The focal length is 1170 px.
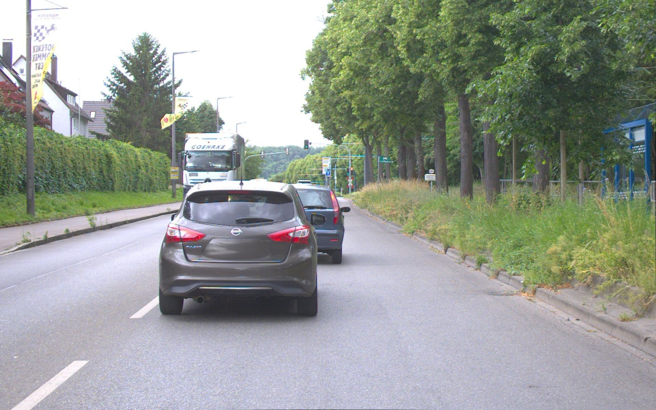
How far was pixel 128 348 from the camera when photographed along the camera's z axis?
10799mm

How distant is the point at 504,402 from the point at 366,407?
1.01m

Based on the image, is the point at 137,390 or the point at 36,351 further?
the point at 36,351

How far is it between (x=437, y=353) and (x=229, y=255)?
9.19ft

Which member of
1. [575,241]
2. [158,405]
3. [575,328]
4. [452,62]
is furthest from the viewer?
[452,62]

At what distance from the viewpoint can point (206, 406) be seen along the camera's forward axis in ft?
26.7

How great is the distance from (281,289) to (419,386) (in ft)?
11.6

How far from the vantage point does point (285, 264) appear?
1235 cm

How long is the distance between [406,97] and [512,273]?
3140 centimetres

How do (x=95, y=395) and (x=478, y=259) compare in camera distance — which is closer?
(x=95, y=395)

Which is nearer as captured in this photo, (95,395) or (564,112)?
(95,395)

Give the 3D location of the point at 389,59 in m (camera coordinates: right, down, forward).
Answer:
(2.40, -5.31, 44.16)

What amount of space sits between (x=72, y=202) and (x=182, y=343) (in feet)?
132

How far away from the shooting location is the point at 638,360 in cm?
1037

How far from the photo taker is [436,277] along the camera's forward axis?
1931 centimetres

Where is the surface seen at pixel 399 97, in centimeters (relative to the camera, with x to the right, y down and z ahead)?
(312, -437, 4978)

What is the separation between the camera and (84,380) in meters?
9.04

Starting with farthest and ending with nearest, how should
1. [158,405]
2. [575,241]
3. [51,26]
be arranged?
[51,26] > [575,241] > [158,405]

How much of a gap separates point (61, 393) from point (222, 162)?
4826 centimetres

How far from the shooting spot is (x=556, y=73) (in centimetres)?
2279

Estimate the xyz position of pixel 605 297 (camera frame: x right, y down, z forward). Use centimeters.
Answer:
(325, 111, 1363)

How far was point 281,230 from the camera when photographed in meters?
12.5

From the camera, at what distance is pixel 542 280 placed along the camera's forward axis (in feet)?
53.2
